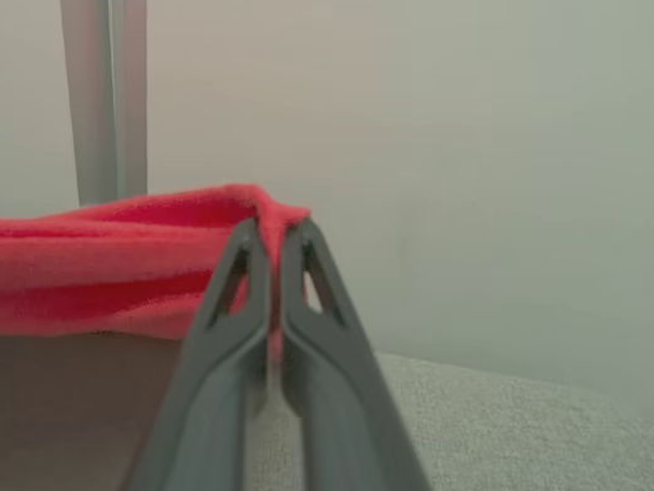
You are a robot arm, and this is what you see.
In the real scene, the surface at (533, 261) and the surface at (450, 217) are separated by 87 mm, point to point.
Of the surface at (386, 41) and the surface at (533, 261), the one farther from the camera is the surface at (533, 261).
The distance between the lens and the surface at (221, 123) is 528 mm.
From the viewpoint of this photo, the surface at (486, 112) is 511 mm away.
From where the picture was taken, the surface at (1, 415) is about 243 mm away.
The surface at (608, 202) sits 549 mm from the camera.
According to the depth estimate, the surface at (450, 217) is 565 mm from the camera.
